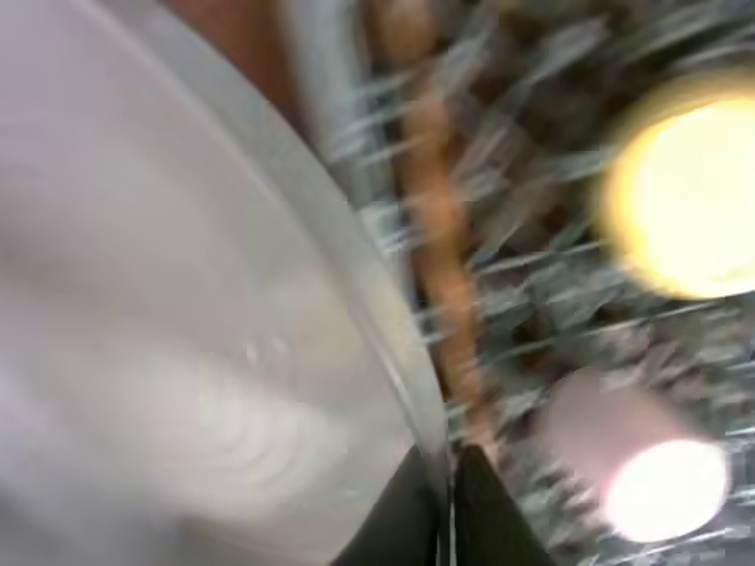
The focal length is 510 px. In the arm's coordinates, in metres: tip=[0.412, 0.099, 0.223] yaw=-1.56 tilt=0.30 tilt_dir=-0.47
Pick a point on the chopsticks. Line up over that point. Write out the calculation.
Chopsticks: pixel (434, 269)
Going straight down, the gripper lands at: (394, 281)
Gap right in the image ≈ 0.025 m
Gap up in the image ≈ 0.008 m
Image right, in the arm's axes = (cos(yaw), sin(yaw)) = (cos(-1.56), sin(-1.56)) = (0.011, -1.000)
Image up, in the arm's axes = (-sin(yaw), cos(yaw)) = (1.000, 0.011)
Move = gap right × image right + gap up × image up = 0.025 × (0.011, -1.000) + 0.008 × (1.000, 0.011) = (0.008, -0.025) m
Target = tip + move = (0.412, 0.099) + (0.008, -0.025) = (0.420, 0.074) m
Distance to move = √(0.008² + (-0.025)²) = 0.026 m
Lined up to begin with (within 0.02 m)? 0.026 ≥ 0.02, so no
